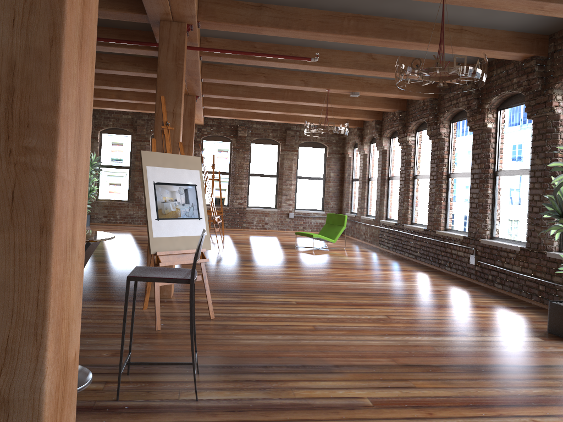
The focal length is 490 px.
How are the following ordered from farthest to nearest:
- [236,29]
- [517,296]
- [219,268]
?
[219,268]
[517,296]
[236,29]

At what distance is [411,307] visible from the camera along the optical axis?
5.58m

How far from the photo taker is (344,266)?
8477mm

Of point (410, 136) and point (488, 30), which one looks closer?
point (488, 30)

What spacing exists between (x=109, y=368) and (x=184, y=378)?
531 millimetres

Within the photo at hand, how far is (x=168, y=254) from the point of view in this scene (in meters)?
4.44

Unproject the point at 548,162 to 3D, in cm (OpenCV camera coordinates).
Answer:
(333, -32, 608)

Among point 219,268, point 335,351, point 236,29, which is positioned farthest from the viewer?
point 219,268

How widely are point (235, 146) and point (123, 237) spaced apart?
474cm

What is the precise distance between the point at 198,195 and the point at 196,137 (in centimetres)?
987

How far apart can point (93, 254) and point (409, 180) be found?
21.1 feet

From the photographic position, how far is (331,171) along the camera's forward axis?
15.2m

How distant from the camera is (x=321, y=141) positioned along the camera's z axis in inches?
594

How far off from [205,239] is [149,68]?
4517 mm

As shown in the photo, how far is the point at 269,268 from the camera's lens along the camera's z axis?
25.6 ft

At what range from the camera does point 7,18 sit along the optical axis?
1060 mm

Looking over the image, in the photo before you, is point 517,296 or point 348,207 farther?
point 348,207

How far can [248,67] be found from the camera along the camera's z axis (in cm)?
847

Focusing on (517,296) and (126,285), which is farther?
(517,296)

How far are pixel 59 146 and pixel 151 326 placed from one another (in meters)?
3.55

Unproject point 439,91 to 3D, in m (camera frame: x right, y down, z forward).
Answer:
(1.57, -0.97, 4.85)

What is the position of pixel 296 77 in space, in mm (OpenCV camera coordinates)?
(267, -1958, 8604)

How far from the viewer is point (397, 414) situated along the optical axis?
2835mm
